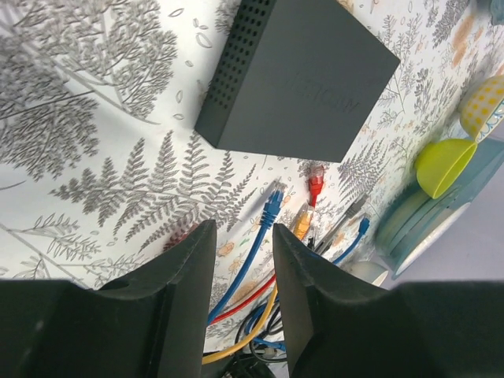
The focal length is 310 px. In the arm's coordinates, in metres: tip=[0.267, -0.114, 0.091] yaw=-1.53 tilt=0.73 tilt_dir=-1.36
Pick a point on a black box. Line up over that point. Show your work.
Black box: at (302, 76)
Where the gripper would land: (164, 157)
Gap right in the picture ≈ 0.086 m
Gap up in the picture ≈ 0.037 m
Picture right, in the arm's axes = (cos(yaw), sin(yaw)) = (cos(-1.53), sin(-1.53)) = (0.041, -0.999)
Picture up, in the arm's axes = (-sin(yaw), cos(yaw)) = (0.999, 0.041)
Move = gap right · picture right + gap up · picture up = 0.086 · (0.041, -0.999) + 0.037 · (0.999, 0.041) = (0.040, -0.084) m
Target = tip + move = (0.267, -0.114) + (0.040, -0.084) = (0.307, -0.198) m
Distance to move = √(0.040² + (-0.084)²) = 0.093 m
Lined up to begin with (within 0.02 m)? 0.093 ≥ 0.02, so no
